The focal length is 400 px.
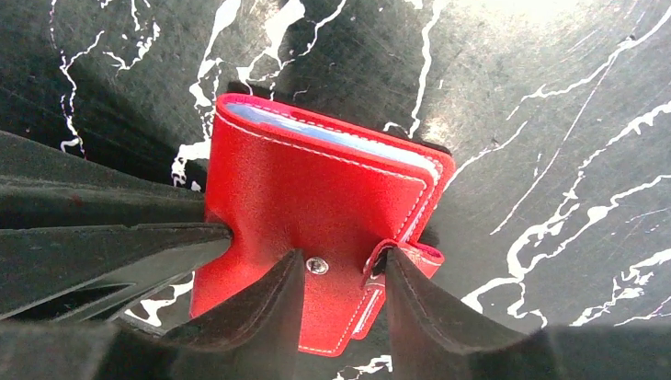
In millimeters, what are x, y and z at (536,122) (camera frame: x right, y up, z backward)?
(66, 22, -129)

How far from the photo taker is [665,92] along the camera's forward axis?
0.396 ft

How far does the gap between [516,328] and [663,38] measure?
5.32 inches

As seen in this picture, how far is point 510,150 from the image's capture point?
0.443 feet

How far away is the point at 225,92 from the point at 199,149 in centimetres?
2.5

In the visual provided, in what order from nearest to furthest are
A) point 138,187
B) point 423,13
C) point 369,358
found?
1. point 423,13
2. point 138,187
3. point 369,358

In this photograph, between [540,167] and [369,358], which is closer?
[540,167]

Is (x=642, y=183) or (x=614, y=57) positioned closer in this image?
(x=614, y=57)

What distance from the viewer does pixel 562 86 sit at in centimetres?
12.2

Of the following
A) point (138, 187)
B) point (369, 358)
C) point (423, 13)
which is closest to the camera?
point (423, 13)

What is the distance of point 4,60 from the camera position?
0.129m

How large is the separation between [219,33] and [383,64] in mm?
50

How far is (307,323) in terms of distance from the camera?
0.549 ft

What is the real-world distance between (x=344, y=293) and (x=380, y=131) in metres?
0.066

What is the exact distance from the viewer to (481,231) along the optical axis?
0.156 meters

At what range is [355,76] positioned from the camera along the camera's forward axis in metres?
0.124

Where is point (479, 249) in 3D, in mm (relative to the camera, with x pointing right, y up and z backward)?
(59, -25, -161)

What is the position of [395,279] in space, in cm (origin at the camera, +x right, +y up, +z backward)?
(1.7, -2.6, -11.4)

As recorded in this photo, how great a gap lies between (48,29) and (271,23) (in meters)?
0.068

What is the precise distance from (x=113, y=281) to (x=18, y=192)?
0.035m

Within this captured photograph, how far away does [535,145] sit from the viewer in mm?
133

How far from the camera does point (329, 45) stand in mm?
120

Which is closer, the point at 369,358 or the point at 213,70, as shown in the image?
the point at 213,70
